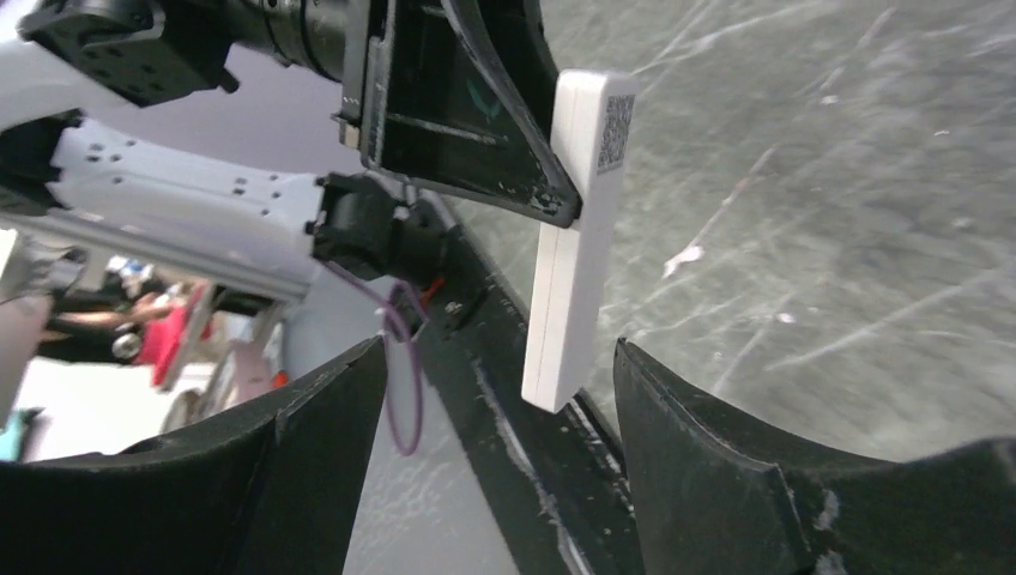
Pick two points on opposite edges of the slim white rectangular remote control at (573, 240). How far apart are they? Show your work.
Physical span: about 14.6 cm
Edge pixels: (546, 409), (600, 72)
Apparent span = sqrt((600 - 546)^2 + (409 - 72)^2) = 341 px
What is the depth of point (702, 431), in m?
0.081
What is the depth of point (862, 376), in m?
0.269
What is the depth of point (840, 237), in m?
0.296
